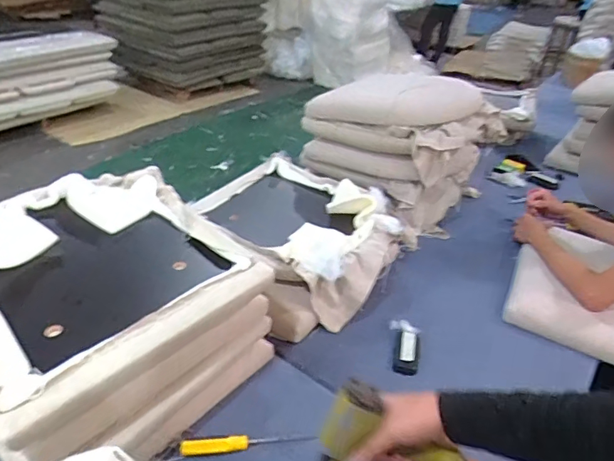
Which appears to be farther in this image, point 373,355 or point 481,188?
point 481,188

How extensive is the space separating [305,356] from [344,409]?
438 millimetres

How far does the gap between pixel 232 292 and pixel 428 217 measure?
29.91 inches

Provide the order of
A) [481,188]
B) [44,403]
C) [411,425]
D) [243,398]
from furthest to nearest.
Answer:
1. [481,188]
2. [243,398]
3. [44,403]
4. [411,425]

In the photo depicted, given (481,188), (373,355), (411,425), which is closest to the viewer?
(411,425)

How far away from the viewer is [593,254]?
1138 mm

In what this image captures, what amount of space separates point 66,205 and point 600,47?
2583mm

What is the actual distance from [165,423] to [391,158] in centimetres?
89.7

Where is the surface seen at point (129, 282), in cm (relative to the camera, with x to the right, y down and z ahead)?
(-30.6, 8.9, 81.4)

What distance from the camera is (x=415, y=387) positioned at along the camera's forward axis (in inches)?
37.91

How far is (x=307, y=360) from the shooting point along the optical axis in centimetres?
98.4

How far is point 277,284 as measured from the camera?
105.4 cm

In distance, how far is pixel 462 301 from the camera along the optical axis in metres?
1.178

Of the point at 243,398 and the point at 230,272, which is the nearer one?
the point at 230,272

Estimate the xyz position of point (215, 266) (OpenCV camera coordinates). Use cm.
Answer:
(-16.2, 6.4, 83.7)

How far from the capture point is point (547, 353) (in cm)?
105.7

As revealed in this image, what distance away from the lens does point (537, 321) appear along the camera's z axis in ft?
3.454

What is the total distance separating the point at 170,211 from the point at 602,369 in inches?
38.42

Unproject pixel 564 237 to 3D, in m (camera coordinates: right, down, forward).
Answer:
(0.692, 0.018, 1.267)

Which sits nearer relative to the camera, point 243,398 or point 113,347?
point 113,347

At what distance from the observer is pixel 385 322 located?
3.561 feet

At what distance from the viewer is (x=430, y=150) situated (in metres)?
1.222

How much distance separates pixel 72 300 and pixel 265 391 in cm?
39.6
